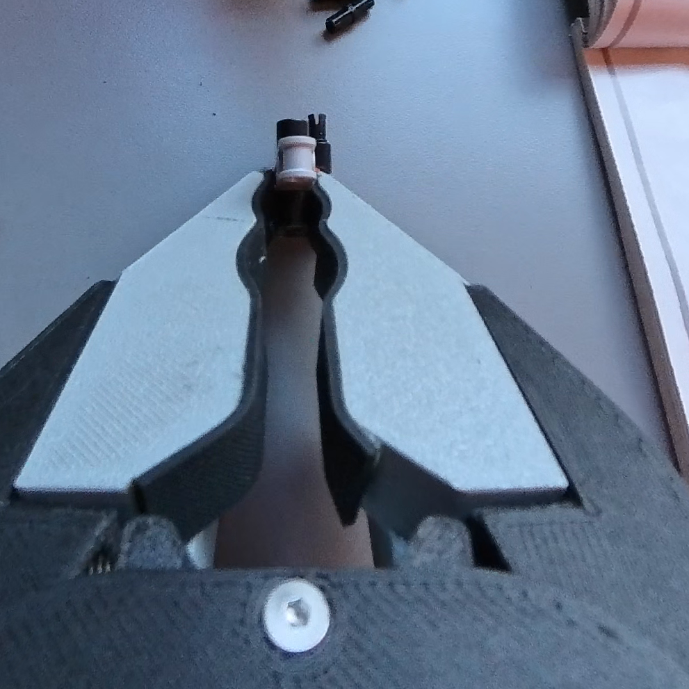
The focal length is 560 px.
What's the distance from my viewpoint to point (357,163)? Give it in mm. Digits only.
154
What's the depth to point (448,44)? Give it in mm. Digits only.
161
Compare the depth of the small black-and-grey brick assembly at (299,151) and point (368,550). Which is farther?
point (368,550)
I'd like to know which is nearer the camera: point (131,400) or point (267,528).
point (131,400)
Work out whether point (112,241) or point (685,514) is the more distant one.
point (112,241)
